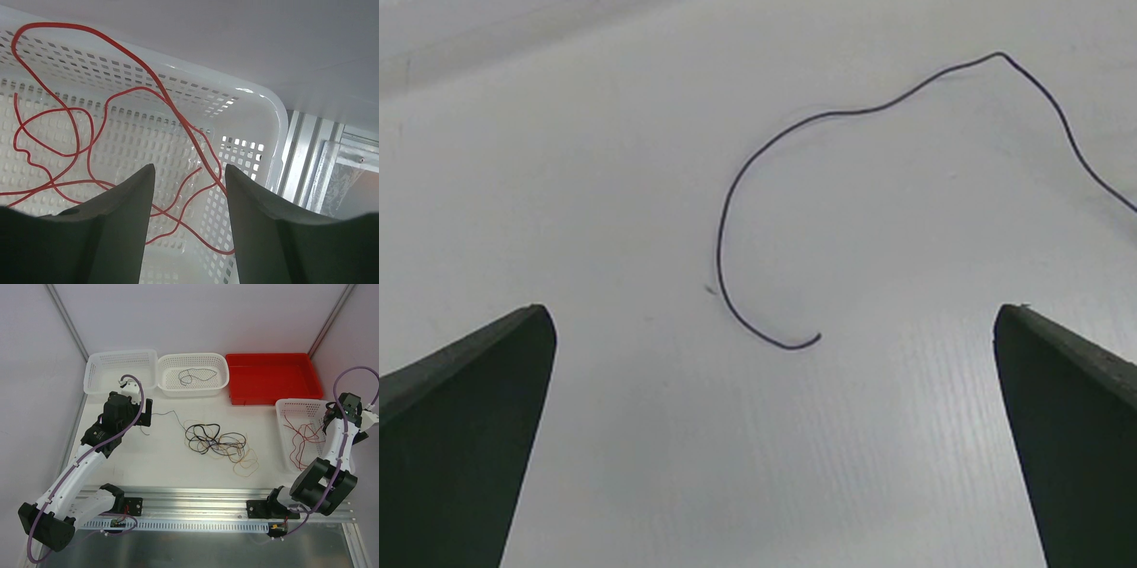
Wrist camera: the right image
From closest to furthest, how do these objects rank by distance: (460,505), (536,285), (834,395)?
(460,505) → (834,395) → (536,285)

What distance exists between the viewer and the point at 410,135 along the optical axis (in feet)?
1.355

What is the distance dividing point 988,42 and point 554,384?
283 mm

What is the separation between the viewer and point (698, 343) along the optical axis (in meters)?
0.377

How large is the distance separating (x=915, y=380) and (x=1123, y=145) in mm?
159

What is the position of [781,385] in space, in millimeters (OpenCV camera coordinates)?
(11, 49, 369)

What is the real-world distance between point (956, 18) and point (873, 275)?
0.481 ft

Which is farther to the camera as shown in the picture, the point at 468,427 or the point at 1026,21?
the point at 1026,21

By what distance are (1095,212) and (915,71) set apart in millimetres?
115

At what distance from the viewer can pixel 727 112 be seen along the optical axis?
0.395m

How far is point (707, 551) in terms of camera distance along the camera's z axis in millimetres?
361

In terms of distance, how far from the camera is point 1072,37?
38.2 cm

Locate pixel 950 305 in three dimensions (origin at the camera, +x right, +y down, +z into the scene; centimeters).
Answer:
(9.4, 1.0, 36.6)

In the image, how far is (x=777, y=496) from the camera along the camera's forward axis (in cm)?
36.2

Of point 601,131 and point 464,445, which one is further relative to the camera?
point 601,131

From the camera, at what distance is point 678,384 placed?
375 millimetres

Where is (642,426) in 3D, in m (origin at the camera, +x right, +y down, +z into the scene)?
(-0.056, 0.069, 0.374)

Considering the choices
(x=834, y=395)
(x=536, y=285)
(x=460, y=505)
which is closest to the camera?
(x=460, y=505)

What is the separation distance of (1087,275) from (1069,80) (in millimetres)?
103

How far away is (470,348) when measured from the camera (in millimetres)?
120

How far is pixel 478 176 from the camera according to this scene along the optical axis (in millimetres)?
405

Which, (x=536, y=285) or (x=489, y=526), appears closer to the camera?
(x=489, y=526)

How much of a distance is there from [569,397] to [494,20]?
0.201 m
